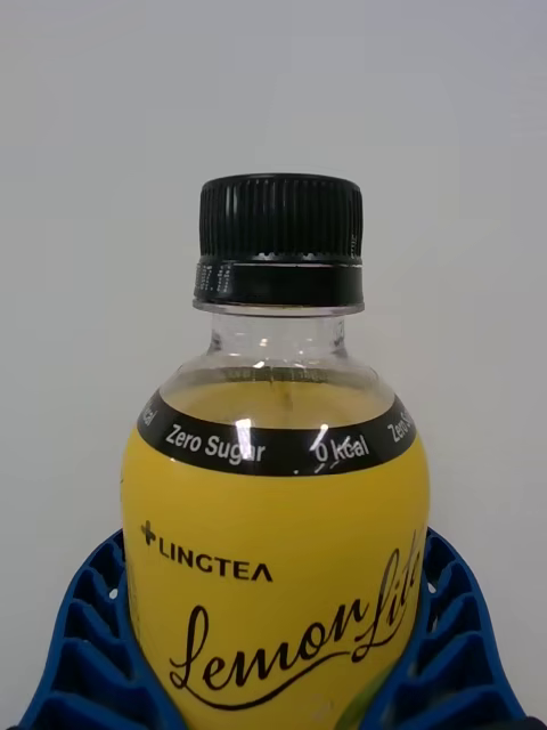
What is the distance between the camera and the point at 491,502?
17.0 cm

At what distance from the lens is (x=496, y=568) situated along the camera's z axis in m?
0.172

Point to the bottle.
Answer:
[274,537]

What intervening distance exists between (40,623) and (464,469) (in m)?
0.196

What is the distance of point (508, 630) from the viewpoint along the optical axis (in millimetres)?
178

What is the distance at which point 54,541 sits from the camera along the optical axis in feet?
0.628

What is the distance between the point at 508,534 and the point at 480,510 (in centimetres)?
1.5

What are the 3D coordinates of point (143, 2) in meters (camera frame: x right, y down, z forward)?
(-0.052, -0.145, 0.177)

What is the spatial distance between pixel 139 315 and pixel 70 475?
0.240 ft

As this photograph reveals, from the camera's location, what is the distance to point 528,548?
6.80 inches

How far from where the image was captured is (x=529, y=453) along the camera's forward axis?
171 mm

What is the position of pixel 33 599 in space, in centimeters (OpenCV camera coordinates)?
(-10.7, 10.5, 19.8)

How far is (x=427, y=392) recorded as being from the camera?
171 mm

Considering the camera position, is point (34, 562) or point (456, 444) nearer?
point (456, 444)

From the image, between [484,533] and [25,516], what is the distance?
0.190 m

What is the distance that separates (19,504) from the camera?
0.191 m
